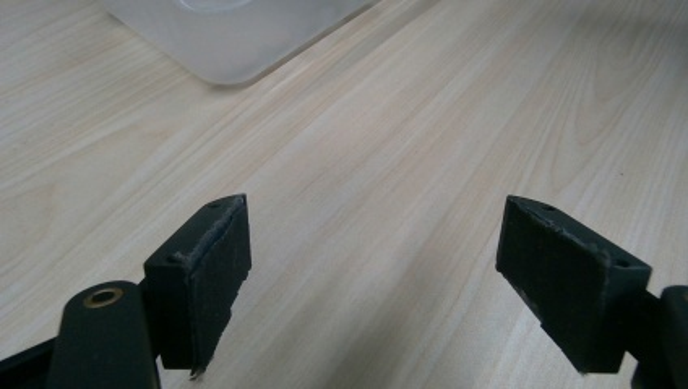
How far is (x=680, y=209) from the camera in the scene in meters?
0.169

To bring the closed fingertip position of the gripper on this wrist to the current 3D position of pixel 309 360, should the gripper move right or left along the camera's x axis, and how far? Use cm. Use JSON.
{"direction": "left", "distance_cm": 2.2}

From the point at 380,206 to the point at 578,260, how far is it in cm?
9.7

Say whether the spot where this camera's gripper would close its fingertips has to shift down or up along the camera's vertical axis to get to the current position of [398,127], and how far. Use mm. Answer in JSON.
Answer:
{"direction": "up", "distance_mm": 44}

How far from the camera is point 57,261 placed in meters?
0.140

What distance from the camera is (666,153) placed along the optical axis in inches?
7.45

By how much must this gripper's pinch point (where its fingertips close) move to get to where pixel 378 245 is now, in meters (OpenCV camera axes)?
(0.005, 0.014, 0.038)

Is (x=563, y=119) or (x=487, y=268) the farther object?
(x=563, y=119)

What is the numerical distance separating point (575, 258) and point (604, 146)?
15.7 centimetres

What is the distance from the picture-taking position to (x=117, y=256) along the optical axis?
0.467ft

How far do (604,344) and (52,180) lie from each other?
20.8cm

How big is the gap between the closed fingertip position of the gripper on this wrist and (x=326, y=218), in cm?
4.7

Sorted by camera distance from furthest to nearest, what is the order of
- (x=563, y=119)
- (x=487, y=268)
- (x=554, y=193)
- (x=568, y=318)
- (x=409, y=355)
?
(x=563, y=119) → (x=554, y=193) → (x=487, y=268) → (x=409, y=355) → (x=568, y=318)

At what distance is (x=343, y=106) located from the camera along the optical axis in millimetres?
194

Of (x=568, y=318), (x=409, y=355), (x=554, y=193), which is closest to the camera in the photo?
(x=568, y=318)

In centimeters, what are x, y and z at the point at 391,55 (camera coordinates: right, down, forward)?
(3.0, -8.7, 22.0)

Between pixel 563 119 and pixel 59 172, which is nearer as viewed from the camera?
pixel 59 172

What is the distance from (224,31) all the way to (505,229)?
0.143 m

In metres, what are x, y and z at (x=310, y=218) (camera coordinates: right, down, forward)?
(-0.015, 0.010, 0.157)

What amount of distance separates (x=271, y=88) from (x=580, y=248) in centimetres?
17.2

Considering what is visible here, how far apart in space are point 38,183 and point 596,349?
8.29 inches

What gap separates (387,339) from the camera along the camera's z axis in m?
0.131

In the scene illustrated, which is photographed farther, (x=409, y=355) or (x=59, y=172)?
(x=59, y=172)

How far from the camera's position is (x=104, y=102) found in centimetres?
18.6

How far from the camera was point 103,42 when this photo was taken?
0.695ft

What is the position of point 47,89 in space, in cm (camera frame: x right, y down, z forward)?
(-16.0, -5.7, 18.9)

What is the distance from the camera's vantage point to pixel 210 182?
0.164 metres
